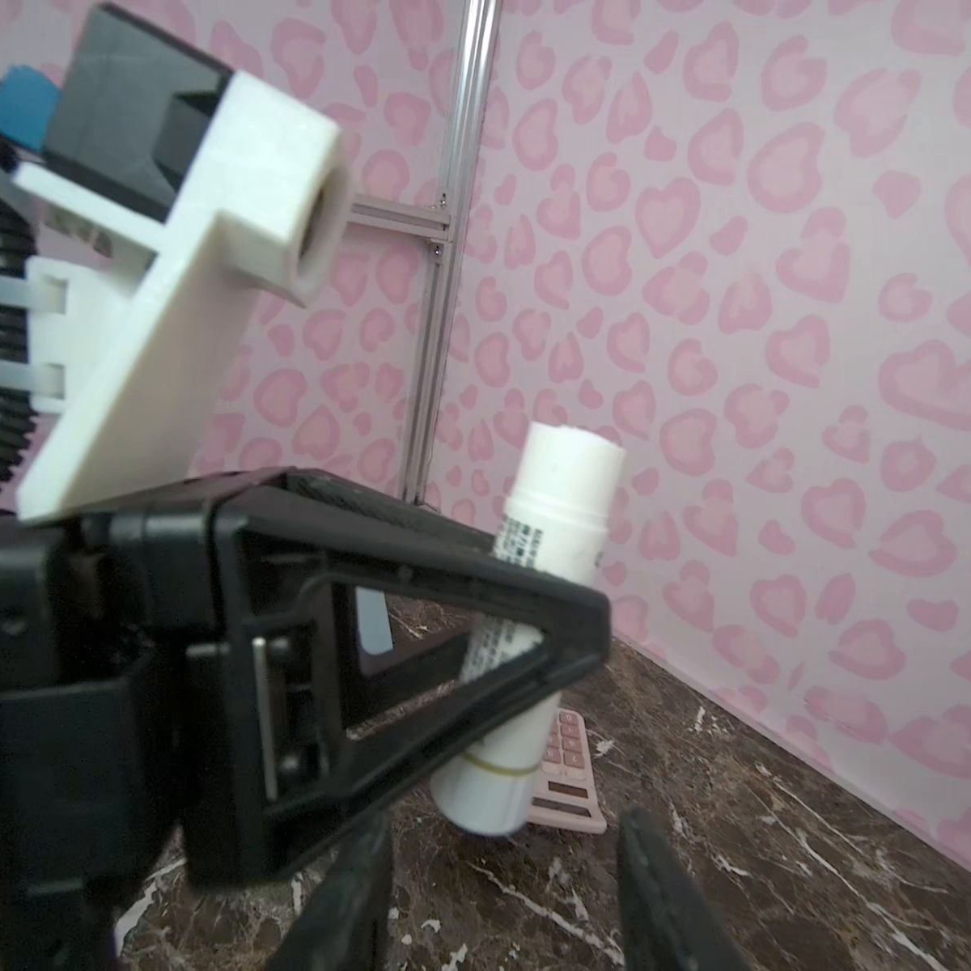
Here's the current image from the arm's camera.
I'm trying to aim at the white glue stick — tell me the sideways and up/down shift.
right 0.6 inches / up 1.5 inches

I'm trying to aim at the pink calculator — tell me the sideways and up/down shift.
right 2.0 inches / down 12.3 inches

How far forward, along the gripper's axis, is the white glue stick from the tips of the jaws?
approx. 1.8 inches

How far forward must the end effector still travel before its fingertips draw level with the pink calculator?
approx. 8.4 inches

